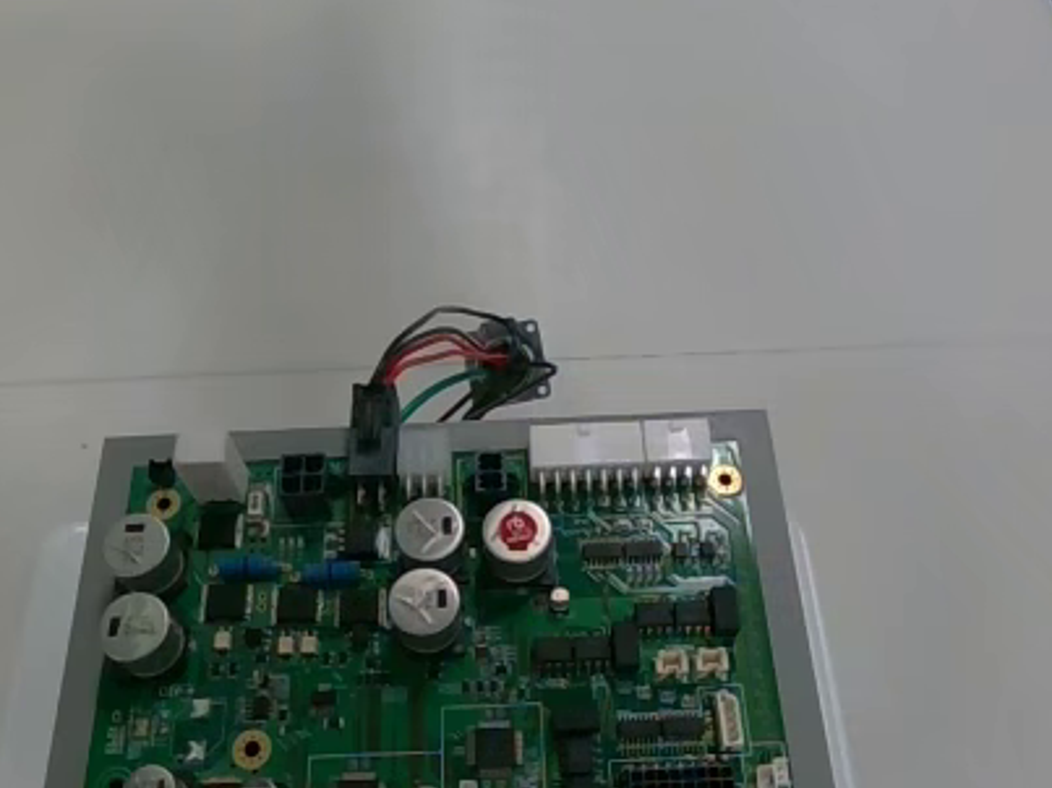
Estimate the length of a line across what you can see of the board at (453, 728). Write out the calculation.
Actual size: about 17.2 cm
Edge pixels: (91, 741), (782, 718)
Size in the image = sqrt((782 - 91)^2 + (741 - 718)^2) = 691 px
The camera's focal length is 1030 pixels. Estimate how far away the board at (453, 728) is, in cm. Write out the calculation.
Distance from the camera = focal length * actual size / size in the image = 1030 * 17.2 / 691 = 25.6 cm
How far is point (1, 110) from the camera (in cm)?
58.5
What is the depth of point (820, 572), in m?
0.423
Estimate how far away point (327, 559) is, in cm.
27.7
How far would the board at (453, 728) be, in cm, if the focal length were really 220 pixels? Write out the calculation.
Distance from the camera = focal length * actual size / size in the image = 220 * 17.2 / 691 = 5.5 cm
